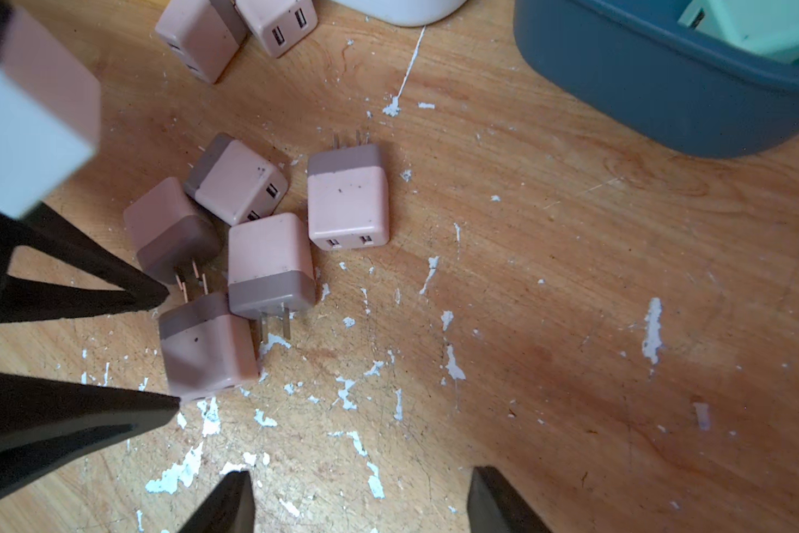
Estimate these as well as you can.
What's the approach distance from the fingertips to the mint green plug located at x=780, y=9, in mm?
It's 127 mm.
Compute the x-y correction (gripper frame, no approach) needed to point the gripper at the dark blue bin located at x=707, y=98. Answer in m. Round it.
The alignment correction needed for the dark blue bin located at x=707, y=98 in the tool frame is 0.13 m right and 0.08 m up.
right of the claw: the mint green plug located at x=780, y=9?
Yes
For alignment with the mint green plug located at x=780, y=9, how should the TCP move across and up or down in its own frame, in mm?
Move the gripper 179 mm right and 114 mm up.
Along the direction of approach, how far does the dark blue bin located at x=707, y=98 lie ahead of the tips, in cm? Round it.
9 cm.
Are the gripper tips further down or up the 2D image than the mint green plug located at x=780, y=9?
In the 2D image, the gripper tips appear further down.
